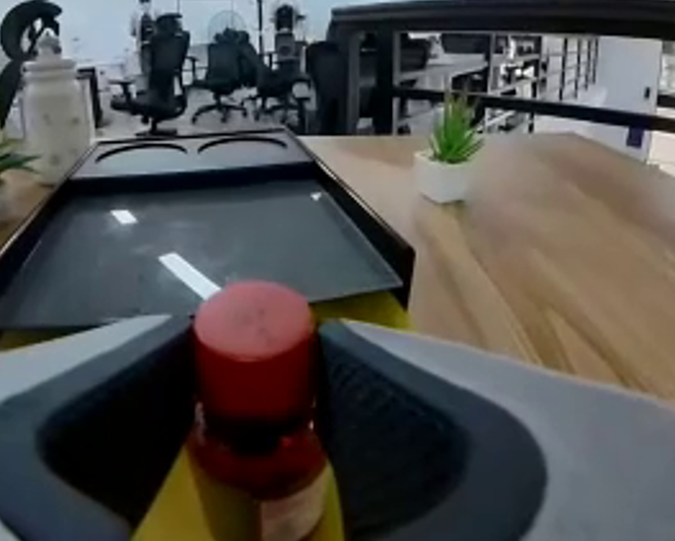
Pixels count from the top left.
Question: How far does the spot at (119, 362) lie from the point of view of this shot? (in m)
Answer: approximately 0.077 m

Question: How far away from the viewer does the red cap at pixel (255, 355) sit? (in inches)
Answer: approximately 3.7 in

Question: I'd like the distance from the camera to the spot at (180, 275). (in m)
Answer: approximately 0.196 m

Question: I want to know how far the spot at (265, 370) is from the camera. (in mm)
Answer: approximately 95 mm

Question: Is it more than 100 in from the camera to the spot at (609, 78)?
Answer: yes

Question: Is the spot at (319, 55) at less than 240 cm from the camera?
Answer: yes

